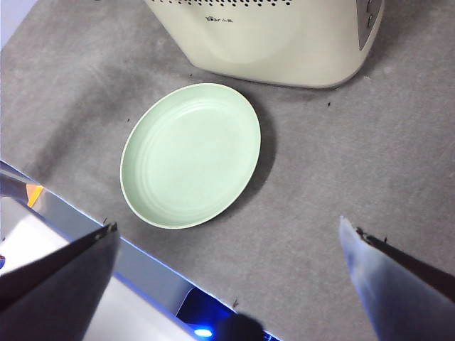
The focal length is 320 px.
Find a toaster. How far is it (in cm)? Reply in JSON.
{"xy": [297, 42], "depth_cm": 31.7}
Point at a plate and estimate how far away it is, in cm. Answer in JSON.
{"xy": [190, 155], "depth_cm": 42.5}
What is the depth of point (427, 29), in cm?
37.0
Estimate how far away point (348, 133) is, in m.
0.359
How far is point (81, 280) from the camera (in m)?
0.100
